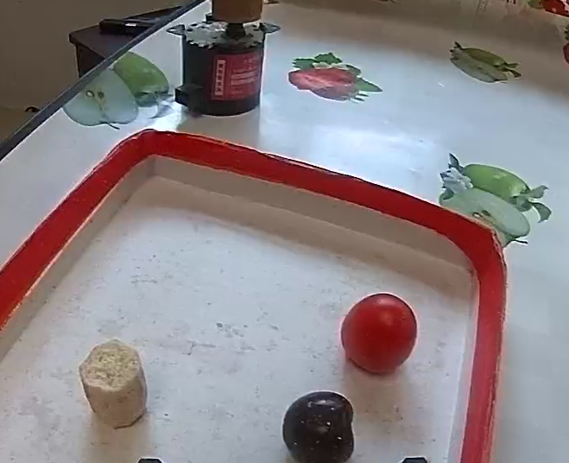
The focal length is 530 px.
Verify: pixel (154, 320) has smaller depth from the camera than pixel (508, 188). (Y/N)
Y

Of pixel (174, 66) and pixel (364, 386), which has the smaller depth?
pixel (364, 386)

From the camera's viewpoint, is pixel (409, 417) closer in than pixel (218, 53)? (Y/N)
Y

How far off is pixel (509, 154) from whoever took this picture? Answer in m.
0.381

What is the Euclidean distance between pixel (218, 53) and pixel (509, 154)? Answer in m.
0.224

